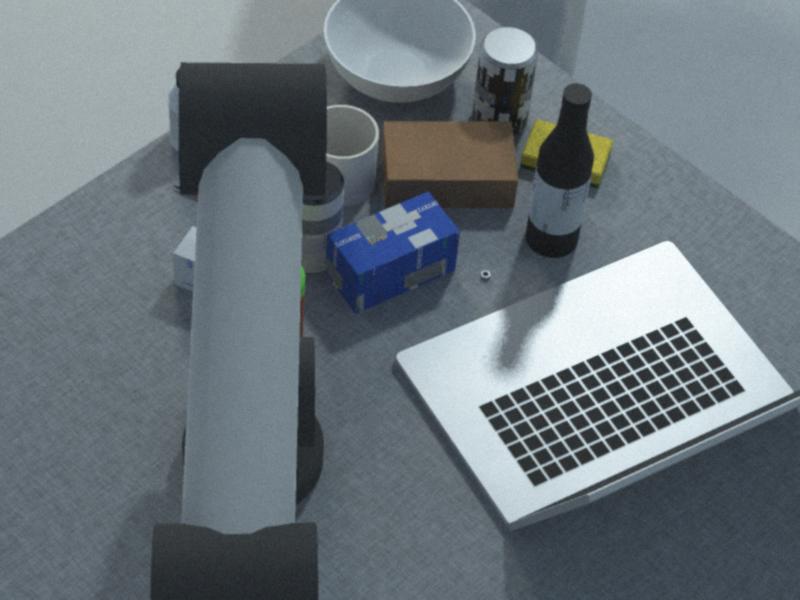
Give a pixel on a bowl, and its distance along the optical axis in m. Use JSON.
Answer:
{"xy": [399, 46], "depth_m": 2.428}

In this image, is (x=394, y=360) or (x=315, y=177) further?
(x=394, y=360)

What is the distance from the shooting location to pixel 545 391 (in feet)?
6.928

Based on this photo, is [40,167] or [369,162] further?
[40,167]

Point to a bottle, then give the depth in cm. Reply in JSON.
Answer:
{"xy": [562, 178], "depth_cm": 213.9}

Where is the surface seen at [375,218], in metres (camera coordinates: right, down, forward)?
(-0.026, -0.088, 2.175)

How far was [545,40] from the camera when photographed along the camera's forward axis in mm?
3399

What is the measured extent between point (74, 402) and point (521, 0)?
1.602 metres

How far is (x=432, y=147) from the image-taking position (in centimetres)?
227.1

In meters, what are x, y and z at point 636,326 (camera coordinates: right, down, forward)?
(0.255, 0.029, 2.174)

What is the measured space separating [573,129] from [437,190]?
0.704 feet

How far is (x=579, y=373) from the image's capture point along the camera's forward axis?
2129 millimetres

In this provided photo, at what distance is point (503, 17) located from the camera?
11.246 ft

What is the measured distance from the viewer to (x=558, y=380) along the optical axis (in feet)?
6.964

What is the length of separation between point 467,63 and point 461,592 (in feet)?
2.220

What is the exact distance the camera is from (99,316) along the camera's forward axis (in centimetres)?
215.6

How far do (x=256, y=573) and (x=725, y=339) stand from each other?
88.9 cm

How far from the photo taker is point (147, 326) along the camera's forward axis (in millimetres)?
2151

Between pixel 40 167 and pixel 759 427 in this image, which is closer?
pixel 759 427
